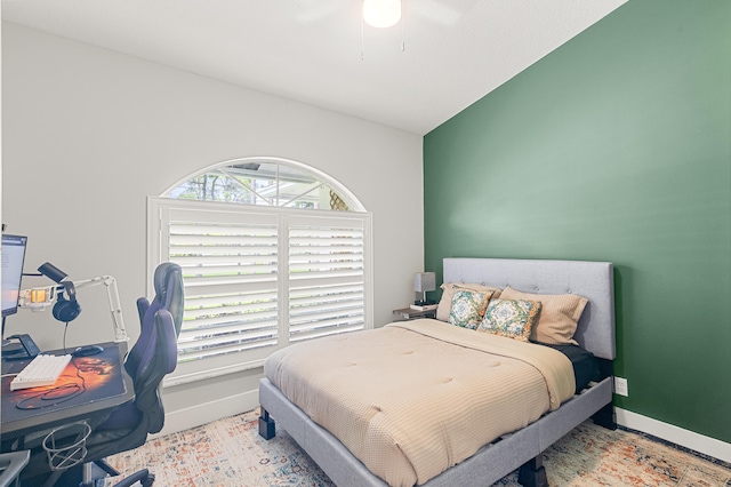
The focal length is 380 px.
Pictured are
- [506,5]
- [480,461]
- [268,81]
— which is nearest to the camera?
[480,461]

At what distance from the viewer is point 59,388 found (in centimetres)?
168

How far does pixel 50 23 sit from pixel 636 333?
4.57 m

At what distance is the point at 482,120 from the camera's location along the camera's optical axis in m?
3.95

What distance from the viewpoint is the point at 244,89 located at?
3312 mm

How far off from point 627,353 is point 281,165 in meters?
3.24

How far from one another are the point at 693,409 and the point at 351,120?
3630mm

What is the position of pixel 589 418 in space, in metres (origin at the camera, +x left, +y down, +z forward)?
(-1.73, 1.35, 2.96)

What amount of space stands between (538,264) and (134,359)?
307 centimetres

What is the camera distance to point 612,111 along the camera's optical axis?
2.96 m

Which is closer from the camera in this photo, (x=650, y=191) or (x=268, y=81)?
(x=650, y=191)

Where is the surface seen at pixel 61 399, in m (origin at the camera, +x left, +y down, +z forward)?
(1.25, 0.64, 1.58)

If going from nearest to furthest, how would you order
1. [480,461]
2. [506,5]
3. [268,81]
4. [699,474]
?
[480,461]
[699,474]
[506,5]
[268,81]

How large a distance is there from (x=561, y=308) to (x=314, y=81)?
8.98 feet

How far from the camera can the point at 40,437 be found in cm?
165

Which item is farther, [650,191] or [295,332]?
[295,332]

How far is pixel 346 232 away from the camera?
3.92 m

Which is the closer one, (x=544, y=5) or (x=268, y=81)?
(x=544, y=5)

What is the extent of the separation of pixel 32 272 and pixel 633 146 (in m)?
4.27

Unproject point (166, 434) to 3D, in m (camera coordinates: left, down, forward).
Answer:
(1.47, 1.41, 2.82)

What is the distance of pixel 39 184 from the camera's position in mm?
2520

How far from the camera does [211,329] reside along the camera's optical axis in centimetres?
305

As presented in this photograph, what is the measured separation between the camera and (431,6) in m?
2.65
